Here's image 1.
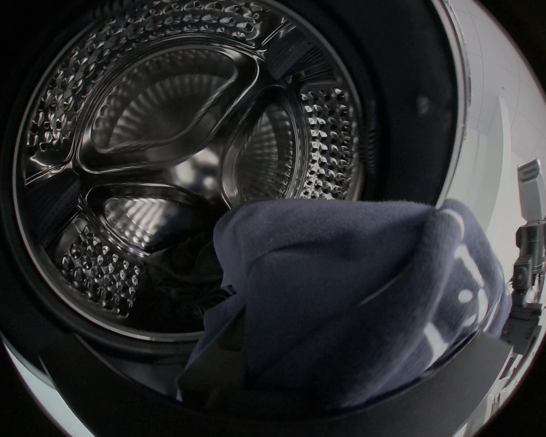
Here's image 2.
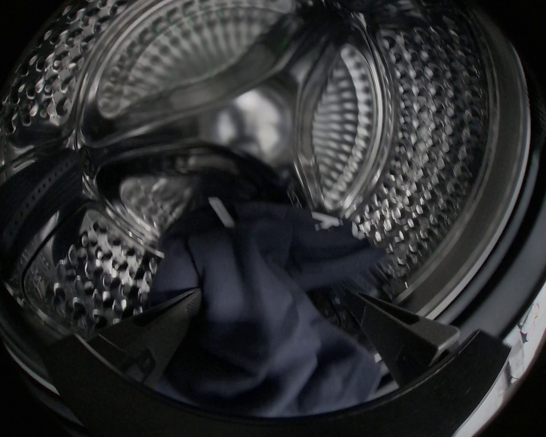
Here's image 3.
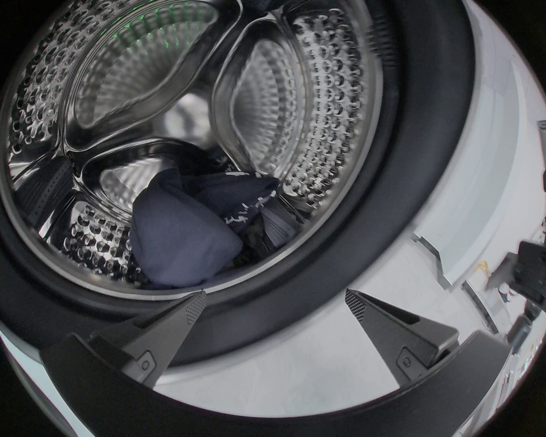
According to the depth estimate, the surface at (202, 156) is twenty-four centimetres from the camera.
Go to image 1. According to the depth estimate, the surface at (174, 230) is twenty-nine centimetres from the camera.
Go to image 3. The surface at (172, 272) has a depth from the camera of fourteen centimetres.
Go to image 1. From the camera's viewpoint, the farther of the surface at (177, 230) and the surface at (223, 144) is the surface at (177, 230).
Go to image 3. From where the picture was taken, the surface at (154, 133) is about eighteen centimetres away.
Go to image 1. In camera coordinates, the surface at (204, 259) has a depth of twenty-two centimetres.
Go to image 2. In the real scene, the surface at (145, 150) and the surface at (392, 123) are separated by thirty-nine centimetres, point to point.
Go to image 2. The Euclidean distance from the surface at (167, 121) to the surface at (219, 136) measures six centimetres.
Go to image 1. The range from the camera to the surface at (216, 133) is twenty-two centimetres.
